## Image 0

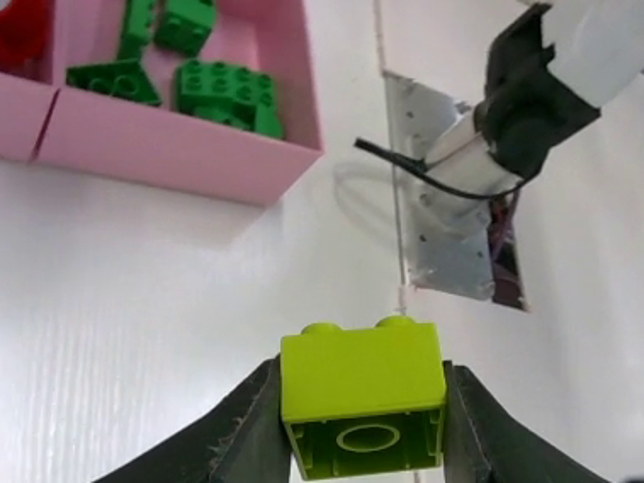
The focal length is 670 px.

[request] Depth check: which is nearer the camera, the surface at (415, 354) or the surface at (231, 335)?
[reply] the surface at (415, 354)
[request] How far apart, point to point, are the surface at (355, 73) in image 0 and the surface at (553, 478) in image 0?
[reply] 20.8 inches
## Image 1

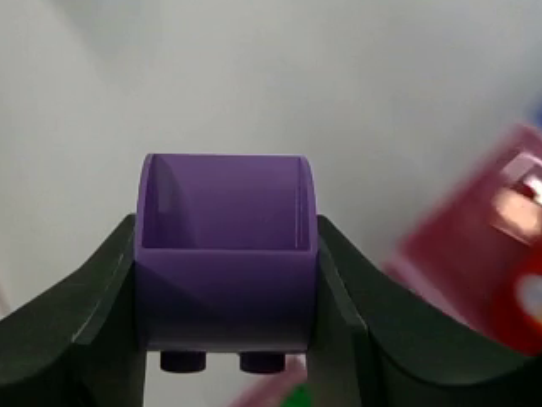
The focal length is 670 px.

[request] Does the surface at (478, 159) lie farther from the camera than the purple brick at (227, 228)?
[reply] yes
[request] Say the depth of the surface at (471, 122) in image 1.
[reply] 13.1 inches
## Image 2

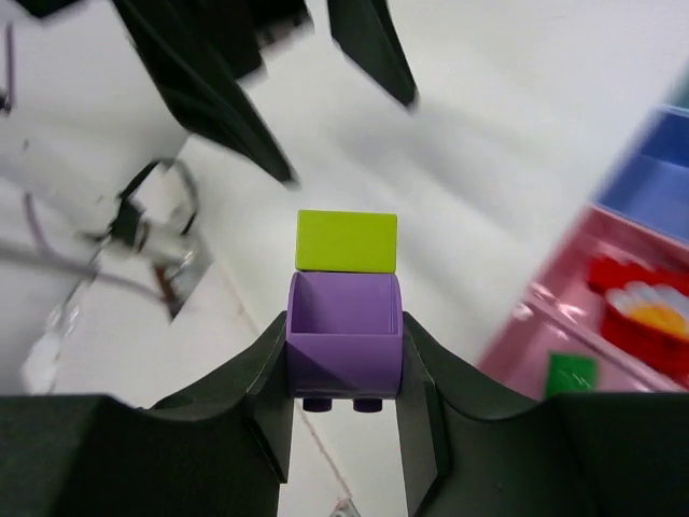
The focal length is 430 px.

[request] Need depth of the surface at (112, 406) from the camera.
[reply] 1.5 inches
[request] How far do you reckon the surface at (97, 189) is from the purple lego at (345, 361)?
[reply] 22.9 inches
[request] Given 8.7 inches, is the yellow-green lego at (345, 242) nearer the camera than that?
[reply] yes
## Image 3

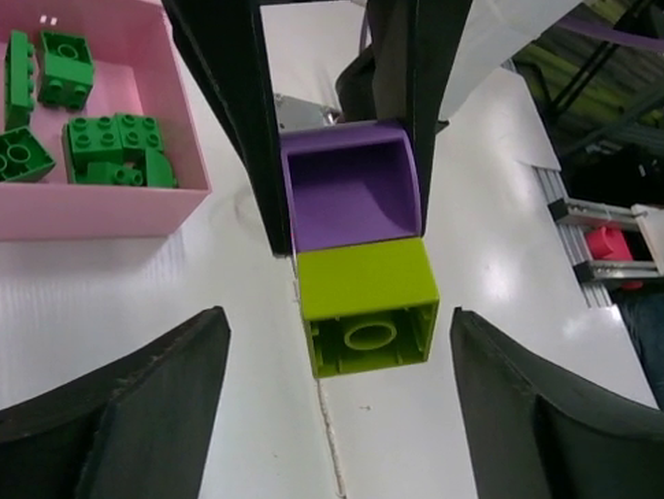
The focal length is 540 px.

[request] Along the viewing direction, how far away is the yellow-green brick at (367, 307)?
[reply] 4.8 inches
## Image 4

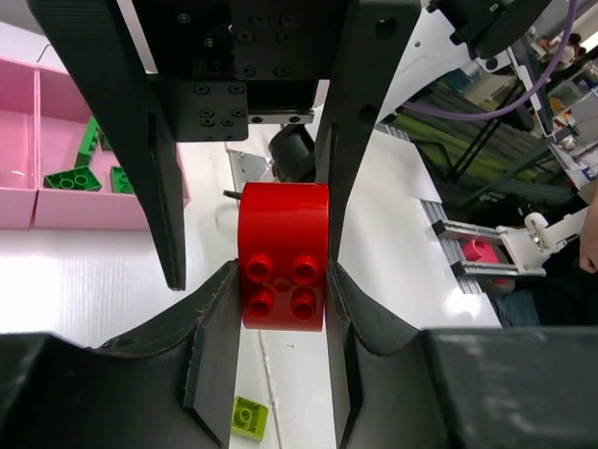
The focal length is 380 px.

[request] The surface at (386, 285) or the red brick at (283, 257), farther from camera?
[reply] the surface at (386, 285)
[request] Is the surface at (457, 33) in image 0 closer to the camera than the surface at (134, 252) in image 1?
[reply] no
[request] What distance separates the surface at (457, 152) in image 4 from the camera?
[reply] 139.5 inches
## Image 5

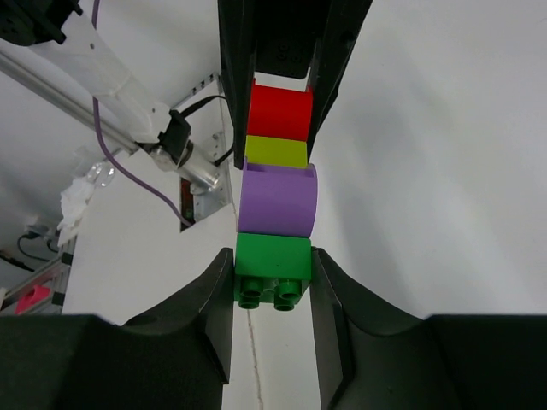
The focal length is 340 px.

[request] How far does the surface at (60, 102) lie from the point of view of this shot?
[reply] 31.3 inches
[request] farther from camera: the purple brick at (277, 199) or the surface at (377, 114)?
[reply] the surface at (377, 114)
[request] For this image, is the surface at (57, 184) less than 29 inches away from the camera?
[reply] no
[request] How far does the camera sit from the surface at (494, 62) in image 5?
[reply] 17.6 inches
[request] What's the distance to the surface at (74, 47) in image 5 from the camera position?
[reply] 15.3 inches
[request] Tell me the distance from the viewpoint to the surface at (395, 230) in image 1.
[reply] 13.7 inches
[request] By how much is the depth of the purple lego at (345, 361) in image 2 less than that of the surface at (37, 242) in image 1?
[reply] 12.8 inches
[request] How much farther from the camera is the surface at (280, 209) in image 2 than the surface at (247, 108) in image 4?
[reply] 16.4 inches
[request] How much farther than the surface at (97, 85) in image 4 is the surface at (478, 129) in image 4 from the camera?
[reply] 164.5 inches
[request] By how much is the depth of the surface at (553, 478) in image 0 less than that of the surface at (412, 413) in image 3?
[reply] 16.3 inches
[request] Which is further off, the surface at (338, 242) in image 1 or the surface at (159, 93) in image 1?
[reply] the surface at (159, 93) in image 1
